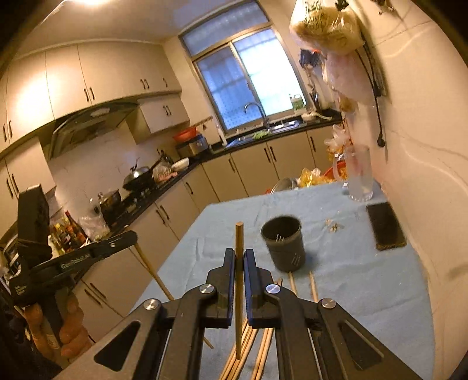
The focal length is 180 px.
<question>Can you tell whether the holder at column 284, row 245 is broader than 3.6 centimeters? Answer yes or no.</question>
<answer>Yes</answer>
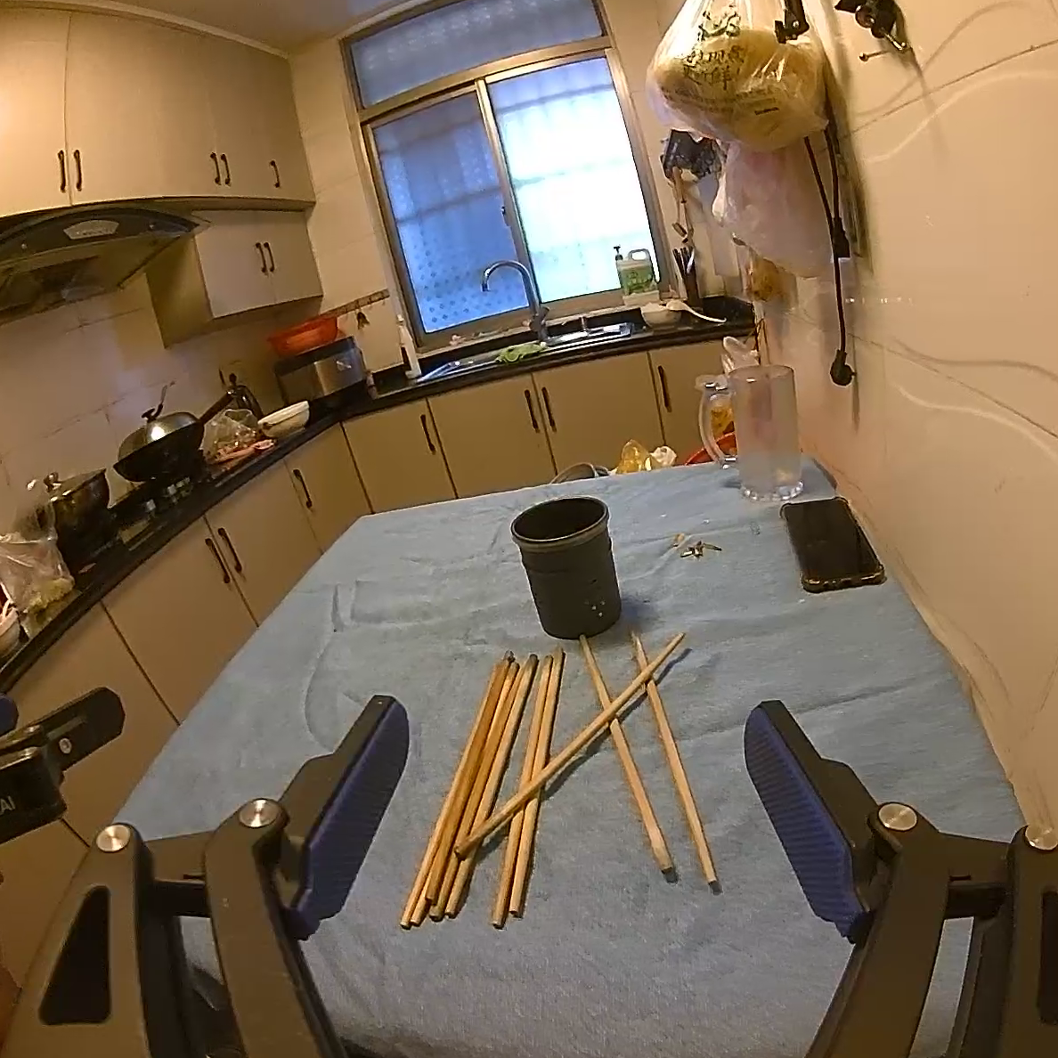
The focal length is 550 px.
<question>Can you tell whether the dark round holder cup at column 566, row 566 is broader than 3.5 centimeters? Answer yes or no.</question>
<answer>Yes</answer>
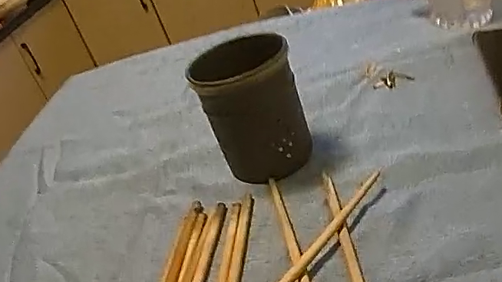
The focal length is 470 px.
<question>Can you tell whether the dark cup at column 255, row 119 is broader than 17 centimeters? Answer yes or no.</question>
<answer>No</answer>
